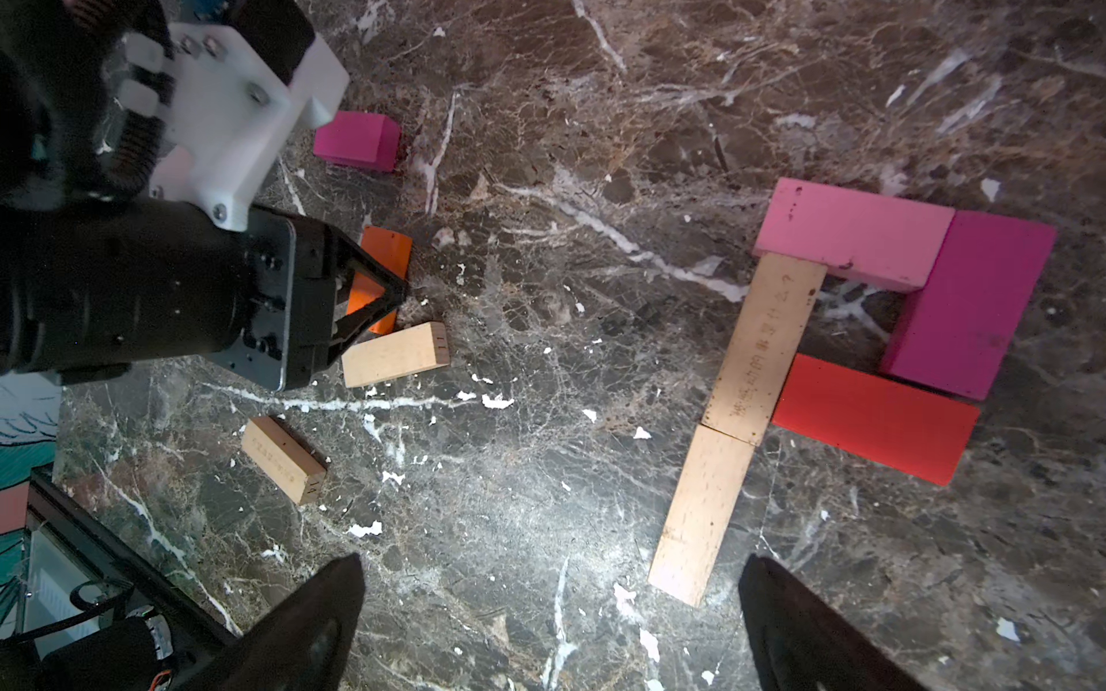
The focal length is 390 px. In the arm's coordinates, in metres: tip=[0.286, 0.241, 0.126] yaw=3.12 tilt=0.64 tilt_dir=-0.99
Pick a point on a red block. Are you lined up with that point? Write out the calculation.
Red block: at (874, 419)
Spot straight below the gripper: (634, 472)
Gap right in the image ≈ 0.095 m
Gap up in the image ≈ 0.031 m
Image right, in the arm's axes = (cos(yaw), sin(yaw)) = (cos(3.12), sin(3.12)) = (-1.000, 0.022)
Image up, in the arm's axes = (-sin(yaw), cos(yaw)) = (-0.022, -1.000)
Move = gap right * image right + gap up * image up = 0.095 * (-1.000, 0.022) + 0.031 * (-0.022, -1.000) = (-0.096, -0.029) m
Goal = tip + move = (0.286, 0.241) + (-0.096, -0.029) = (0.190, 0.212) m
Length of the move = sqrt((-0.096)^2 + (-0.029)^2) = 0.100 m
Lined up (within 0.02 m)? 0.100 >= 0.02, so no
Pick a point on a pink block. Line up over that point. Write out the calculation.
Pink block: at (850, 239)
Spot straight below the gripper: (634, 472)
Gap right in the image ≈ 0.089 m
Gap up in the image ≈ 0.097 m
Image right, in the arm's axes = (cos(yaw), sin(yaw)) = (cos(3.12), sin(3.12)) = (-1.000, 0.022)
Image up, in the arm's axes = (-sin(yaw), cos(yaw)) = (-0.022, -1.000)
Move = gap right * image right + gap up * image up = 0.089 * (-1.000, 0.022) + 0.097 * (-0.022, -1.000) = (-0.091, -0.095) m
Goal = tip + move = (0.286, 0.241) + (-0.091, -0.095) = (0.195, 0.146) m
Length of the move = sqrt((-0.091)^2 + (-0.095)^2) = 0.132 m
Lined up before the move (within 0.02 m)? 0.132 >= 0.02, so no
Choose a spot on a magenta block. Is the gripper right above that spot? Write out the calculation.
Magenta block: at (969, 306)
Spot straight below the gripper: (634, 472)
Gap right in the image ≈ 0.124 m
Gap up in the image ≈ 0.071 m
Image right, in the arm's axes = (cos(yaw), sin(yaw)) = (cos(3.12), sin(3.12)) = (-1.000, 0.022)
Image up, in the arm's axes = (-sin(yaw), cos(yaw)) = (-0.022, -1.000)
Move = gap right * image right + gap up * image up = 0.124 * (-1.000, 0.022) + 0.071 * (-0.022, -1.000) = (-0.126, -0.068) m
Goal = tip + move = (0.286, 0.241) + (-0.126, -0.068) = (0.160, 0.173) m
Length of the move = sqrt((-0.126)^2 + (-0.068)^2) = 0.143 m
Lined up (within 0.02 m)? 0.143 >= 0.02, so no
